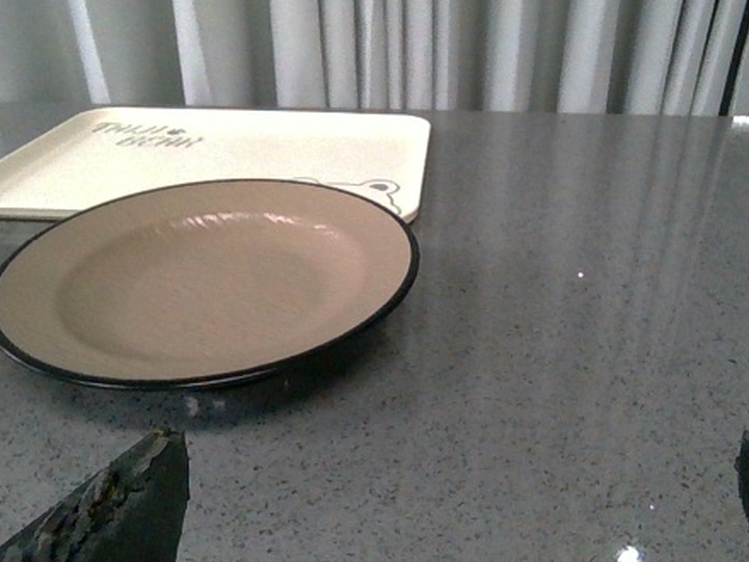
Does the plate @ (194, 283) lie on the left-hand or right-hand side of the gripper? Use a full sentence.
In this image, the plate @ (194, 283) sits on the gripper's left.
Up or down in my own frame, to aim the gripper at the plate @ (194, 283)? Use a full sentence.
In the gripper frame, the vertical direction toward the plate @ (194, 283) is down.
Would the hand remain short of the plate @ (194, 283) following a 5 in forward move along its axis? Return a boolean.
true
